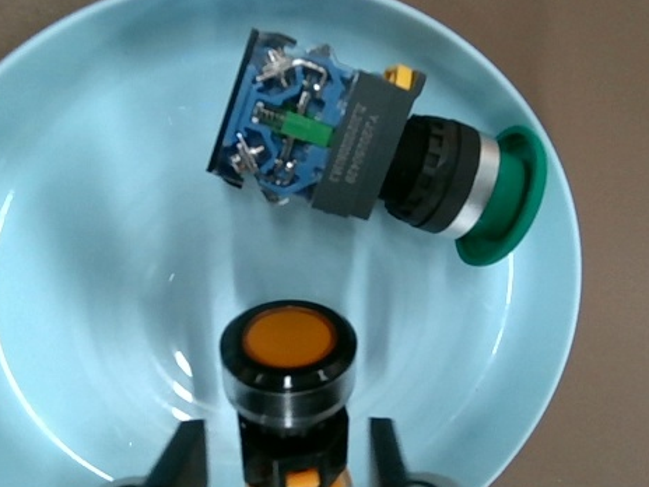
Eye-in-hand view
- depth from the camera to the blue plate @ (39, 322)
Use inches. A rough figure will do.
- ~6 inches
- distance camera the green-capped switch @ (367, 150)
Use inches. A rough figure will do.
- ~5 inches
